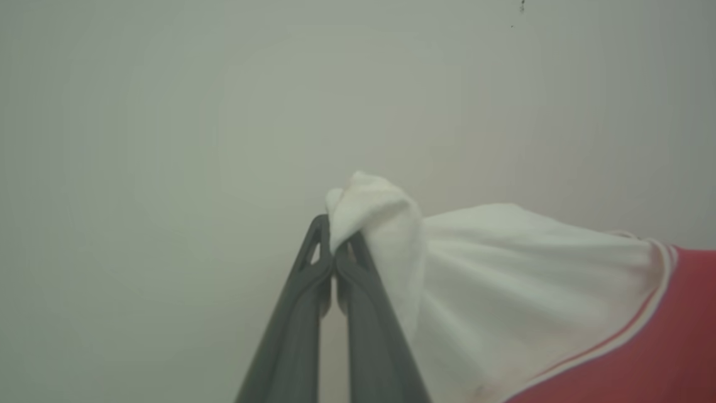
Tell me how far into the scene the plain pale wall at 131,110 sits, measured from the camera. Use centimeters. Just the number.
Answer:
29.8
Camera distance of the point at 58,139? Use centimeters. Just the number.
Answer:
28.1
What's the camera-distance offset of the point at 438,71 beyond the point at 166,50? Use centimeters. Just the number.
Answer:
8.3
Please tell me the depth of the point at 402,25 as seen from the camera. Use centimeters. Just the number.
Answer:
34.9
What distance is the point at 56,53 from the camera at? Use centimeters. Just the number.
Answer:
26.6
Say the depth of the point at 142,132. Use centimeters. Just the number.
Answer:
30.6
